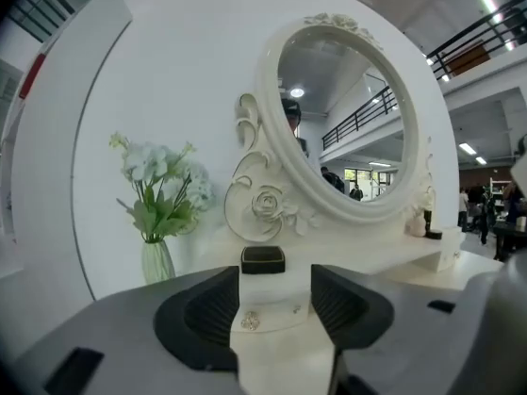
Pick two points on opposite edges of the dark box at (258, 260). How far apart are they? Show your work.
Actual size: about 6.4 cm
Opposite edges: (240, 260), (285, 260)
Size in pixels = 285 - 240 = 45 px
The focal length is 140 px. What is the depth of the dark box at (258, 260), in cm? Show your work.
Depth = focal length * actual size / size in pixels = 140 * 6.4 / 45 = 19.9 cm
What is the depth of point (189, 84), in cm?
26.5
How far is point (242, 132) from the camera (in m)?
0.273
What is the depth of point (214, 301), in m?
0.068
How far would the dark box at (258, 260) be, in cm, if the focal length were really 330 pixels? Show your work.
Depth = focal length * actual size / size in pixels = 330 * 6.4 / 45 = 46.9 cm
